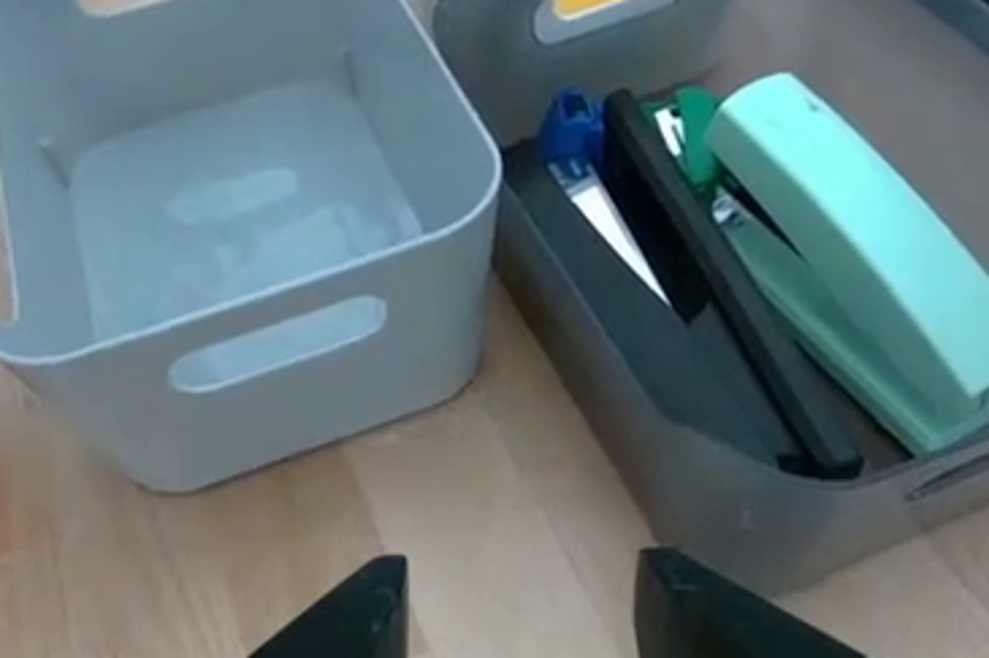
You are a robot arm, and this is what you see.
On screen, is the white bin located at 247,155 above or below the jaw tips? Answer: In the picture, the white bin located at 247,155 is above the jaw tips.
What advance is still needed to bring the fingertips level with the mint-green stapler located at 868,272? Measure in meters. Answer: Looks like 0.146 meters.
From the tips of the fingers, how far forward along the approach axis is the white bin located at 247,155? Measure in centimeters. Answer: Approx. 27.4 centimeters.
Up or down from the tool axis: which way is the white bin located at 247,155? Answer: The gripper should go up.
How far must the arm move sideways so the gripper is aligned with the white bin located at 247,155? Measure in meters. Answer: 0.086 meters to the left.
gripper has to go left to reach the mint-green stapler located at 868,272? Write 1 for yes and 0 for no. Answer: 0
